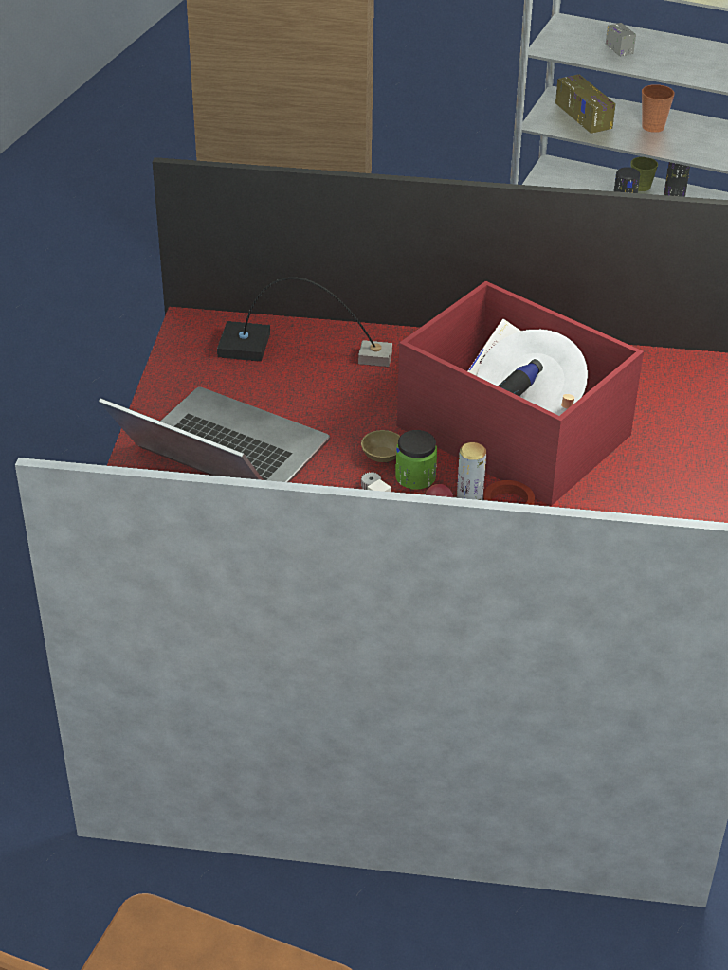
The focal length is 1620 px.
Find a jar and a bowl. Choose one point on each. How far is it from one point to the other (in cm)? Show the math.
Jar: pixel (416, 459), depth ≈ 325.8 cm
Bowl: pixel (380, 445), depth ≈ 341.1 cm
Offset across the image ≈ 7.8 cm
Depth offset = 341.1 − 325.8 = 15.3 cm
Distance = √(offset across the image² + depth offset²) = √(7.8² + 15.3²) = 17.2 cm
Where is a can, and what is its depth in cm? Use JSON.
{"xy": [471, 471], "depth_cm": 320.3}
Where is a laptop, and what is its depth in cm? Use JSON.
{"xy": [229, 427], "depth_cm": 344.1}
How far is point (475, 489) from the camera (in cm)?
323.5
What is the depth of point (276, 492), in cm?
273.9
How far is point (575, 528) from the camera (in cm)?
270.6
